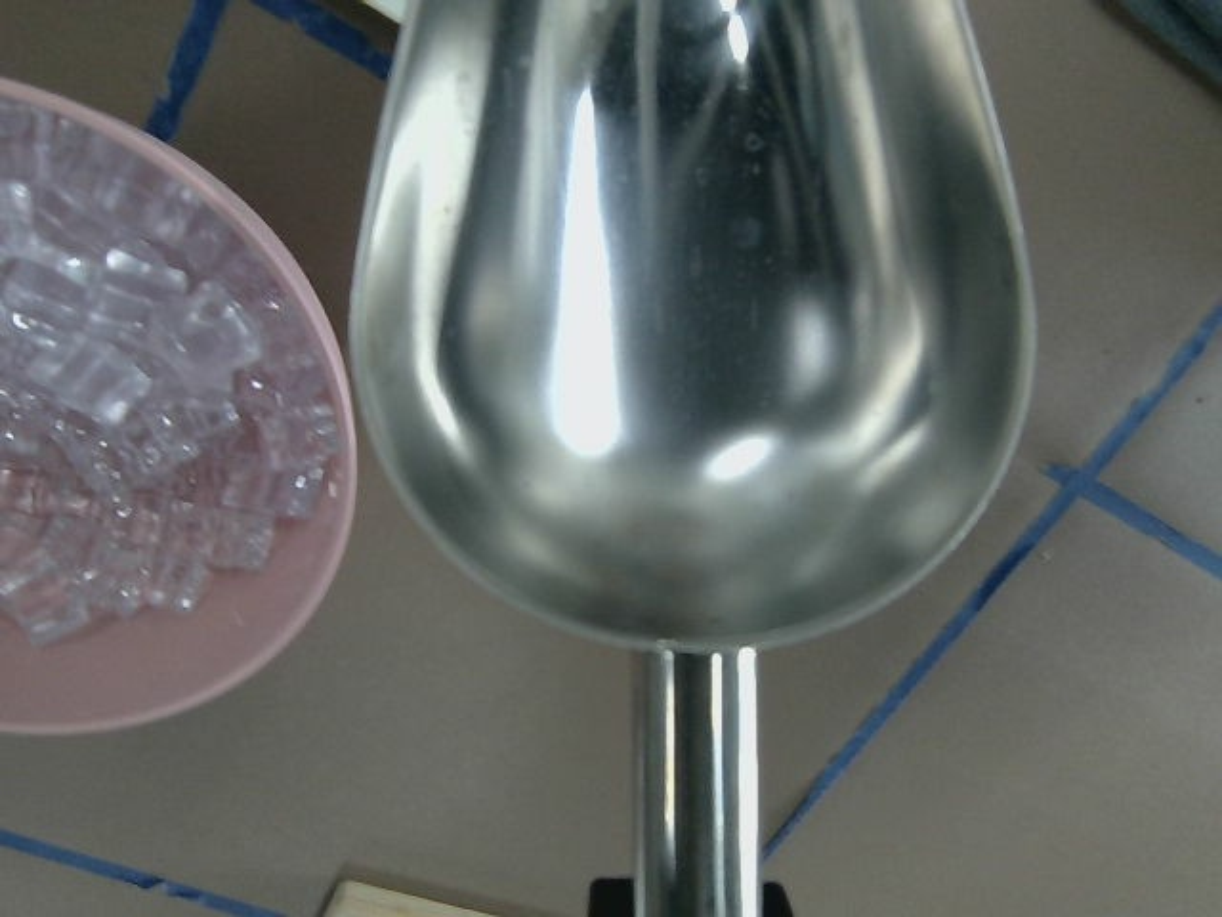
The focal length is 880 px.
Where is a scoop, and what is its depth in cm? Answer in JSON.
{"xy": [694, 325], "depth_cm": 14.3}
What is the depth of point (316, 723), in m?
0.41
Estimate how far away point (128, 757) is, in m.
0.41
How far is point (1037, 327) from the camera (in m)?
0.37
